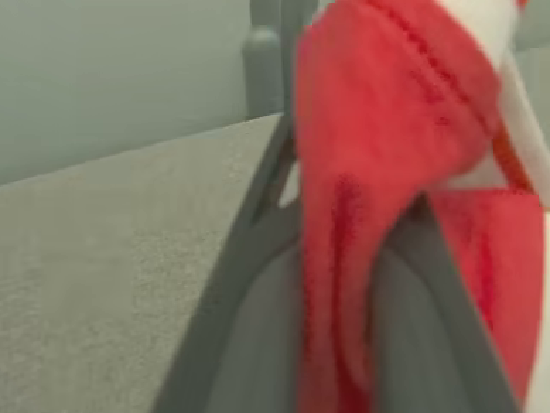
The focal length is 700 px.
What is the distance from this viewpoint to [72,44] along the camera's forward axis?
60.4 cm

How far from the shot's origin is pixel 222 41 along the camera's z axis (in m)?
0.659

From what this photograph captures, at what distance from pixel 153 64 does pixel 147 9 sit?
0.194 ft

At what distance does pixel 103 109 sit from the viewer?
66.3cm

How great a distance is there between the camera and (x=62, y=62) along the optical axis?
2.008ft

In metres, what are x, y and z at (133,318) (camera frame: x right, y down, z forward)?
(-0.063, 0.049, 0.328)

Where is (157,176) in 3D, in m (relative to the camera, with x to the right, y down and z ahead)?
(-0.067, -0.018, 0.405)

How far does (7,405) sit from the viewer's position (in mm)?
299

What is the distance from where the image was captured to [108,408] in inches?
11.69

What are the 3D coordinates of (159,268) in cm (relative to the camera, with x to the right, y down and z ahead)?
(-5.6, 2.9, 35.1)

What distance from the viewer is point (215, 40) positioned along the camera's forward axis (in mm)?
655

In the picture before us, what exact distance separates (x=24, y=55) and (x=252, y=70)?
21.7 centimetres

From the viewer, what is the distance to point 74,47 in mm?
606

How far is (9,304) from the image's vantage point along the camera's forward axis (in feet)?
1.105
